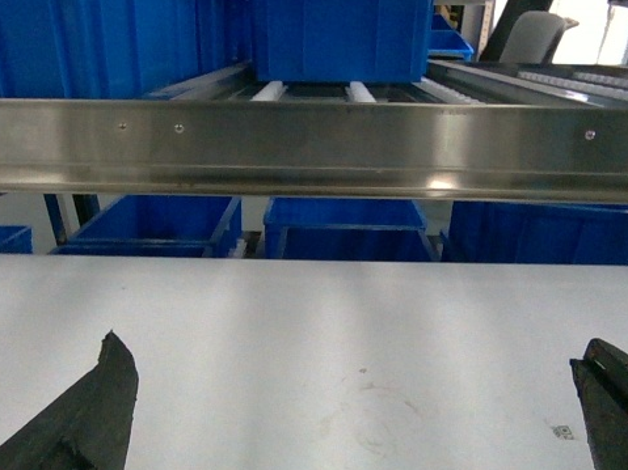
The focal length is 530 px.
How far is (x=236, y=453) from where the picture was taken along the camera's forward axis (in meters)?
0.38

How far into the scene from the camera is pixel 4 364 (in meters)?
0.47

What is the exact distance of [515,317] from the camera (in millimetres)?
536

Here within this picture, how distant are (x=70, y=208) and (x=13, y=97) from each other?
1.01 metres

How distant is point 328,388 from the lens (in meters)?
0.44

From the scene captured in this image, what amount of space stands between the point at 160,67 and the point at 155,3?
8.2 cm

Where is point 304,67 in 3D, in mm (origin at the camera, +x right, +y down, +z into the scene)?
(-18, -316, 998)

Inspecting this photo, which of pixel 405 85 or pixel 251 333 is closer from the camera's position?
pixel 251 333

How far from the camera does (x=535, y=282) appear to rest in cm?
59.4

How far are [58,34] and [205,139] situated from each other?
175 mm

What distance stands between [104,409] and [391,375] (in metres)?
0.40

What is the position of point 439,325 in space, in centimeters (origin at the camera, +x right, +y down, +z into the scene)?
(12.5, 9.0, 52.2)

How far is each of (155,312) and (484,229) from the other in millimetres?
654

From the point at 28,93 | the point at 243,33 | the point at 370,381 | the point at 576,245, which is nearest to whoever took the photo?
the point at 370,381

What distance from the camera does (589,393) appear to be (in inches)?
3.75

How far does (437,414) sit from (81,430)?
1.246 ft

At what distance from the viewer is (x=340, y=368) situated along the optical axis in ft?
1.52

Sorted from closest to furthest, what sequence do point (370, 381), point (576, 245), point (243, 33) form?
point (370, 381) < point (576, 245) < point (243, 33)

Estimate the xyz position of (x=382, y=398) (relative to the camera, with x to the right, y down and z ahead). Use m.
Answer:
(0.056, 0.136, 0.433)

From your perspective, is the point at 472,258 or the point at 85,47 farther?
the point at 472,258

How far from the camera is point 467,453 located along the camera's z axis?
15.13 inches

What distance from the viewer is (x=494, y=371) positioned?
46.4cm
